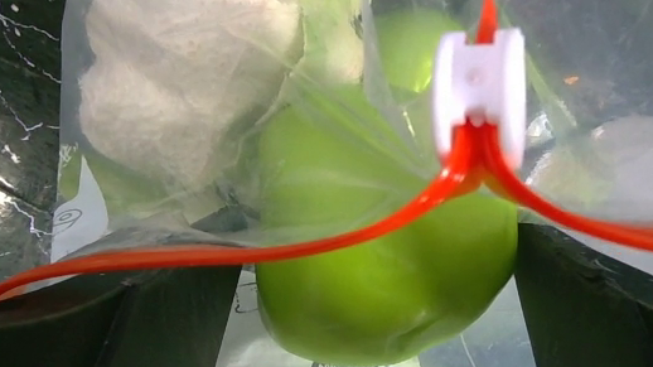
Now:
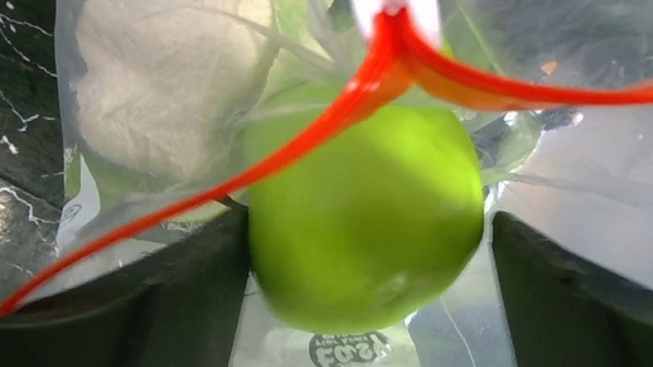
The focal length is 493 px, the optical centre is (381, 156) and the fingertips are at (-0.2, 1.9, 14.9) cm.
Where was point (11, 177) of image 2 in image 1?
[13, 187]
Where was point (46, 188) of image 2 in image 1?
[49, 199]
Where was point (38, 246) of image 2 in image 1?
[39, 259]
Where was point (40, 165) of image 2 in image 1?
[43, 176]
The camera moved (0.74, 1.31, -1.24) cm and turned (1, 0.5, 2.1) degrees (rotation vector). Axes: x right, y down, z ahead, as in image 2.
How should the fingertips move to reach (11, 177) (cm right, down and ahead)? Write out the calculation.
In image 1: (13, 187)
Lens distortion: small
Corrected for the turn = (13, 187) rotated by (-1, -0.5, -2.1) degrees = (7, 210)
Disparity in y = 210 − 177 = 33 px
Pixels from centre = 210 − 156 = 54 px
Depth = (focal length × move down − pixels from centre × move ahead) / disparity = (493 × 1.31 − 54 × (-1.24)) / 33 = (645.83 − (-66.96)) / 33 = 712.79 / 33 = 21.6 cm
Right of the camera ≈ -16.4 cm
Down from the camera ≈ 0.9 cm
Offset = (right, down, depth) − fingertips = (-16.4, 0.9, 21.6) − (-0.2, 1.9, 14.9) = (-16.2, -1.0, 6.7) cm
If I closed now, would that point be between the fingertips? no
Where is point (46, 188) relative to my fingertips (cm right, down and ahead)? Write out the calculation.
In image 1: (49, 199)
Lens distortion: small
Corrected for the turn = (49, 199) rotated by (-1, -0.5, -2.1) degrees = (44, 220)
Disparity in y = 220 − 188 = 32 px
Pixels from centre = 220 − 156 = 64 px
Depth = (focal length × move down − pixels from centre × move ahead) / disparity = (493 × 1.31 − 64 × (-1.24)) / 32 = (645.83 − (-79.36)) / 32 = 725.19 / 32 = 22.7 cm
Right of the camera ≈ -15.7 cm
Down from the camera ≈ 1.5 cm
Offset = (right, down, depth) − fingertips = (-15.7, 1.5, 22.7) − (-0.2, 1.9, 14.9) = (-15.5, -0.4, 7.8) cm
If I closed now, would that point be between the fingertips? no
